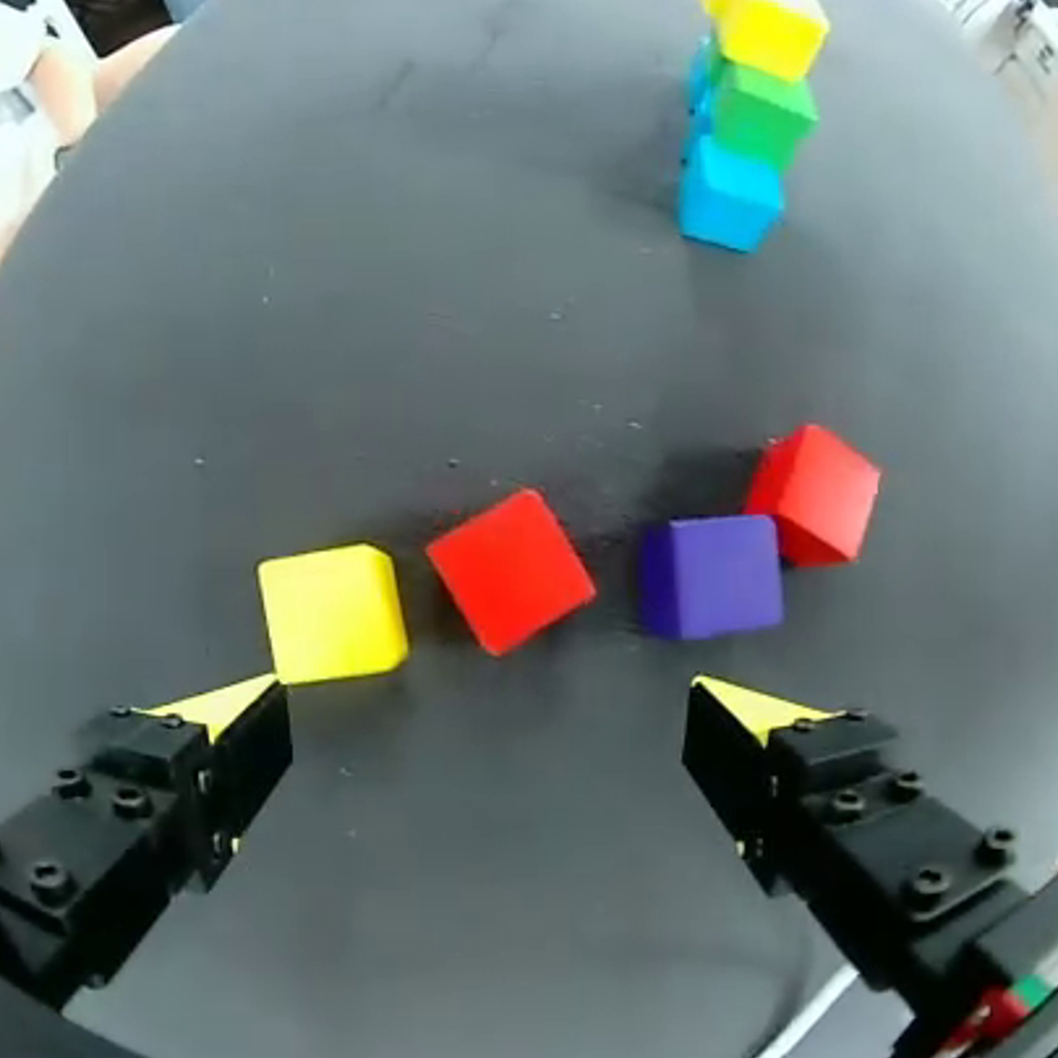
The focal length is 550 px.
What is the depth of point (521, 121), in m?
0.195
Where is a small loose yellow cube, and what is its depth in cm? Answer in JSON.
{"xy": [333, 615], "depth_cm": 12.4}
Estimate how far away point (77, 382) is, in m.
0.169
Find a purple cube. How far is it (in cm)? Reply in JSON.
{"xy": [714, 581], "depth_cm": 12.8}
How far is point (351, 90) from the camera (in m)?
0.200
